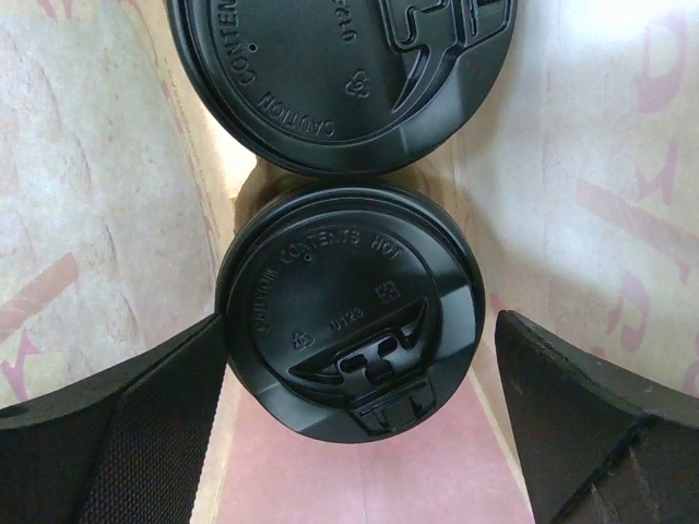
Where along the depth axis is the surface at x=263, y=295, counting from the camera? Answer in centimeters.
14 centimeters.
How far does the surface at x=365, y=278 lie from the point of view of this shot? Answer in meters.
0.14 meters.
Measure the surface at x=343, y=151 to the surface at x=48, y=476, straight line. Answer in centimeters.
10 centimeters.
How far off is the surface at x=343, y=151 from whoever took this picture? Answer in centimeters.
13 centimeters.
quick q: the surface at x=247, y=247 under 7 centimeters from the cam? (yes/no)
No.
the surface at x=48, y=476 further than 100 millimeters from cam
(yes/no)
No.
